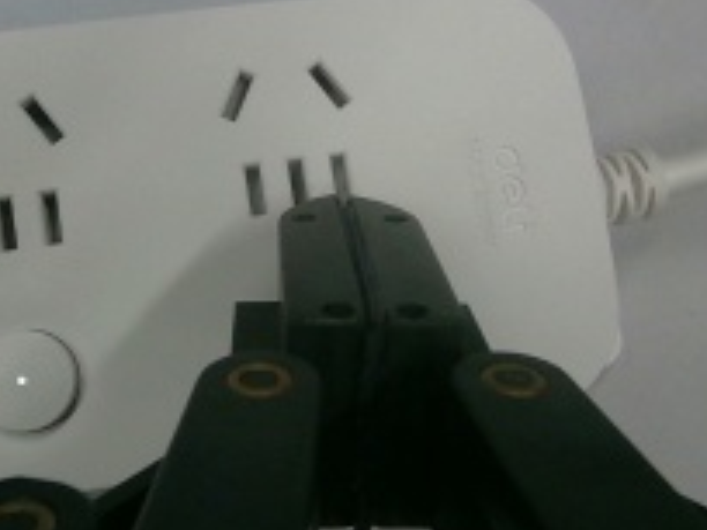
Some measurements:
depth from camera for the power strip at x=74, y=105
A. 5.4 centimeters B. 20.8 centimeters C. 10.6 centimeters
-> C
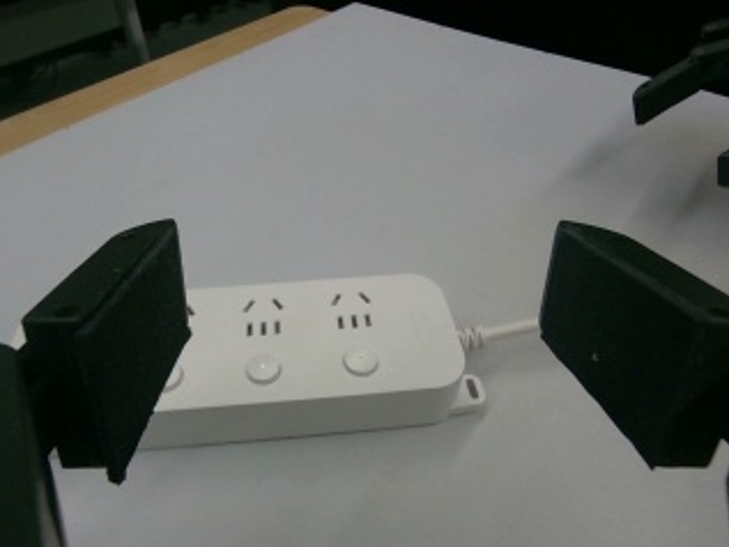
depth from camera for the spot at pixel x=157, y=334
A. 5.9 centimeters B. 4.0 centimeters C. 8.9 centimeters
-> C
